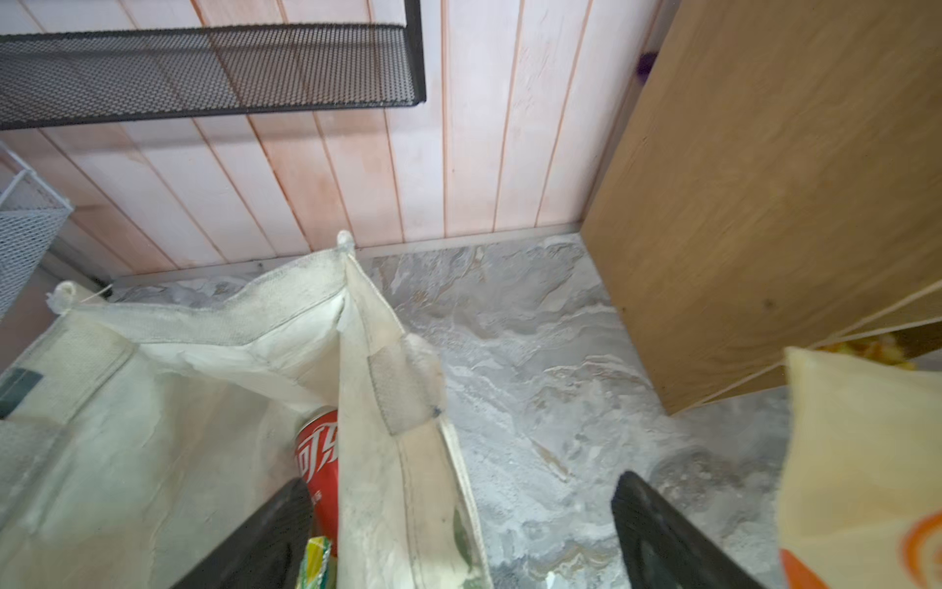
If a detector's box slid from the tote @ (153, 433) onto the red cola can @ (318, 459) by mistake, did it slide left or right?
right

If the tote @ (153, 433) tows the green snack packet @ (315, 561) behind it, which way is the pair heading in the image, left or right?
left

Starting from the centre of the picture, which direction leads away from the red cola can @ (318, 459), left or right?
right

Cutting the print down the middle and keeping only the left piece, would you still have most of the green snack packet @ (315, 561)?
yes

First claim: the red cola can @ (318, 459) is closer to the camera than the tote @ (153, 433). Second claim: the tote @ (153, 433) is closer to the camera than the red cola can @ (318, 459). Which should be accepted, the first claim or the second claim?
the second claim

